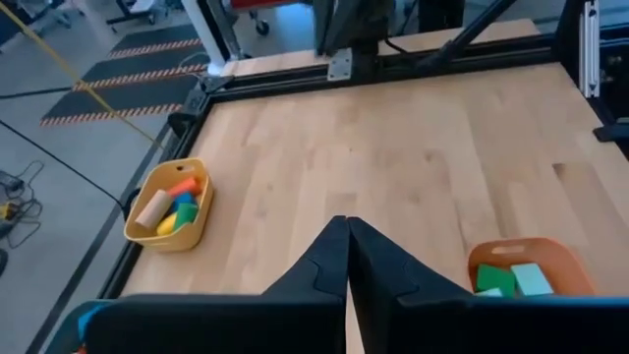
Which side of centre would the yellow bin seen at x=175, y=170 appear on in a copy of this photo wrongly mirrored left-to-right twice, left or right? -> left
Suppose the photo fades out column by column, beginning on the left. Is the yellow bin seen at x=175, y=170 gone before the middle of the picture? -> yes
